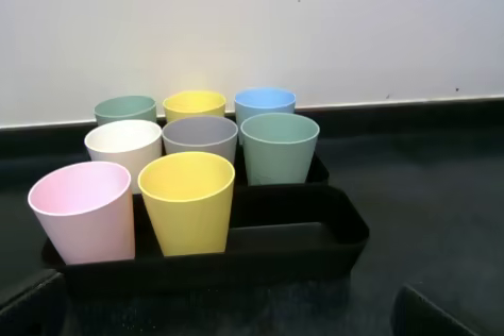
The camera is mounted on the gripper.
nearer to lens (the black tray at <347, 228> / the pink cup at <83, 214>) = The pink cup
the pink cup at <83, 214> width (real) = 6.6cm
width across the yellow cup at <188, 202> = 6.3cm
